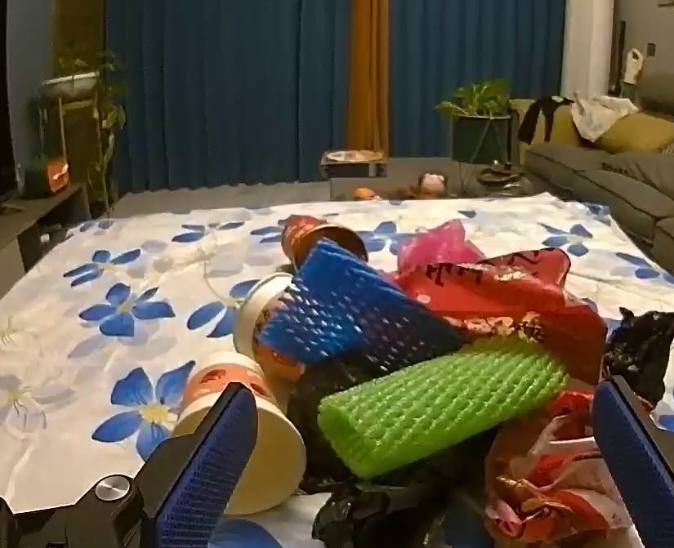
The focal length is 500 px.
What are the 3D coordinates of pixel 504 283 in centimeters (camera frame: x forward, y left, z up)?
(29.0, -10.1, -0.6)

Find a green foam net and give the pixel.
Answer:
(439, 399)

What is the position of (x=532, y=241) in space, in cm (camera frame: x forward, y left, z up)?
(57.8, -23.9, 4.0)

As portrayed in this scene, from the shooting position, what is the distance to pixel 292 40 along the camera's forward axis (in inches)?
117.29

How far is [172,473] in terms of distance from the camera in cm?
8.5

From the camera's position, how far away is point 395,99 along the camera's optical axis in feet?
10.413

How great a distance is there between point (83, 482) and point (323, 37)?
3.189 meters

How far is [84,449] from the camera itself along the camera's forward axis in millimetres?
281

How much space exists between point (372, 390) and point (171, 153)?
3282 mm

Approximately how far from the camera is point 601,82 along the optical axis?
9.298 ft

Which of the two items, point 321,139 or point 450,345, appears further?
point 321,139

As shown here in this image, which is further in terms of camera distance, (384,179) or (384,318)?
(384,179)

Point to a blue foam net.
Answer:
(348, 311)

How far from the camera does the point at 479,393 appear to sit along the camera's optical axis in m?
0.249

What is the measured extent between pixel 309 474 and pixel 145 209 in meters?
2.952

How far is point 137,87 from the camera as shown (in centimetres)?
300.4

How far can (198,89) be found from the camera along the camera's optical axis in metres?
3.055

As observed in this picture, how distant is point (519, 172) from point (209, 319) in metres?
0.872

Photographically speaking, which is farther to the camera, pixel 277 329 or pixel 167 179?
pixel 167 179
